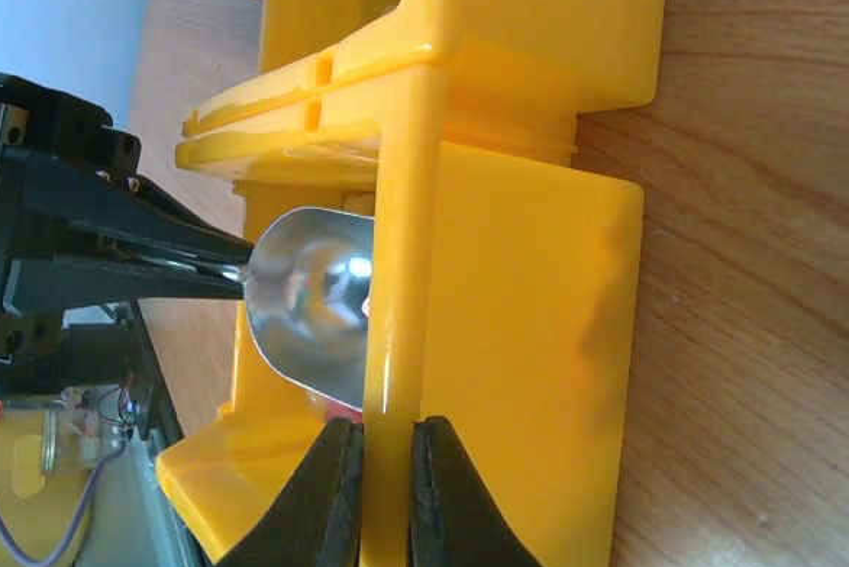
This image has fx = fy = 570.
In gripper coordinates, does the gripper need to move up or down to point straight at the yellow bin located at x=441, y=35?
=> up
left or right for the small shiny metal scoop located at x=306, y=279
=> left
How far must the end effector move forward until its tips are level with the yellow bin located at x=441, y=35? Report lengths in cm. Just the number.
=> 2.1
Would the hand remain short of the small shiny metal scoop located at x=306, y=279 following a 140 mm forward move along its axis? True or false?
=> false
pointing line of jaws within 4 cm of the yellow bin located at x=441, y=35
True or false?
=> false
